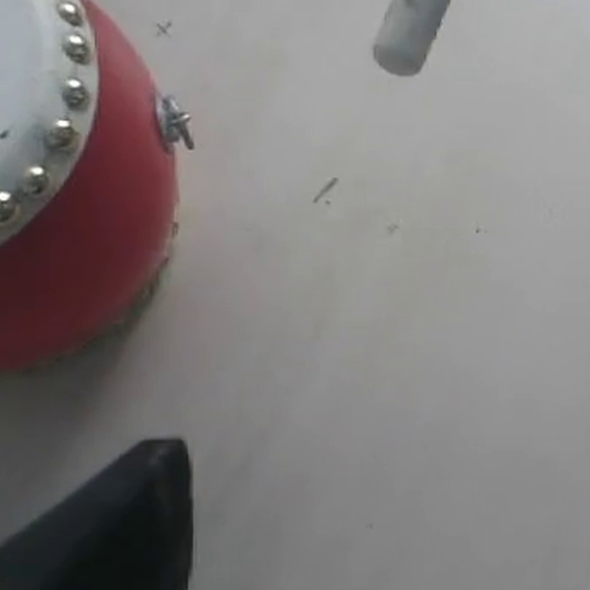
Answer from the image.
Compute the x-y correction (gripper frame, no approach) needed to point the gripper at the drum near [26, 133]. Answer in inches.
4.2 inches to the left / 1.1 inches up
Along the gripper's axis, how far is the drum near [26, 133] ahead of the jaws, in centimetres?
about 12.8 centimetres
